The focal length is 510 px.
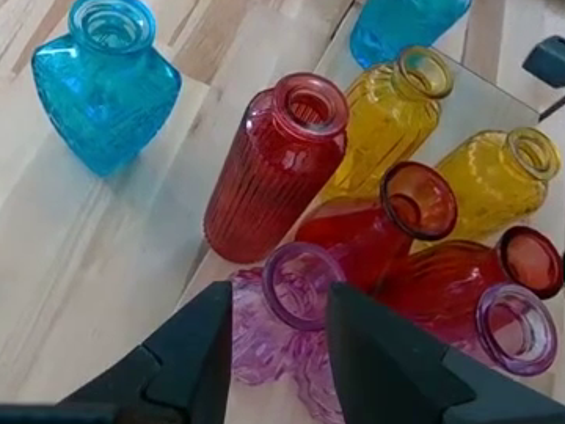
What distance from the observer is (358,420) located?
0.086m

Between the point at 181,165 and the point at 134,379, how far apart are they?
0.335 metres

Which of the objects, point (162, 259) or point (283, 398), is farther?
point (162, 259)

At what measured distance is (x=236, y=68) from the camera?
1.463 ft

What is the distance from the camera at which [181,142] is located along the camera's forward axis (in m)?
0.396

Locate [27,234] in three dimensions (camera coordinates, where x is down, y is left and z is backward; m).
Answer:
(0.015, 0.171, -0.326)

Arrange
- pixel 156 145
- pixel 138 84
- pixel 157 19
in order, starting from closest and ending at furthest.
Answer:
1. pixel 138 84
2. pixel 156 145
3. pixel 157 19

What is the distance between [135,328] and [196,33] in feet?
0.872

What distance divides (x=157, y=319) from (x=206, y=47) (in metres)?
0.244

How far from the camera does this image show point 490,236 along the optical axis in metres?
0.345

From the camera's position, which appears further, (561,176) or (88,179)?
(561,176)

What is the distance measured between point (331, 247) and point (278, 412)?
0.111 metres

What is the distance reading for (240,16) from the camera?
0.474 meters

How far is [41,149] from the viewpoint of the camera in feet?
1.160

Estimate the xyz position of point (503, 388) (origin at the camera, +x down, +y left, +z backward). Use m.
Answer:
(0.022, -0.027, -0.065)

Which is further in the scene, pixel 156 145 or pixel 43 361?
pixel 156 145

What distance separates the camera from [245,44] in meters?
0.461

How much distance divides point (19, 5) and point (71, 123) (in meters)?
0.170

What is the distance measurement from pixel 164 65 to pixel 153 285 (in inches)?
5.71

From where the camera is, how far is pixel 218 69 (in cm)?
43.9

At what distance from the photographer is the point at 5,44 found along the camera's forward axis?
37.8 cm

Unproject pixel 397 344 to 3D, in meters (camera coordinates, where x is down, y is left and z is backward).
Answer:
(0.020, -0.017, -0.077)

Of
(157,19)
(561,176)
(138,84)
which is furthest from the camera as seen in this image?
(561,176)
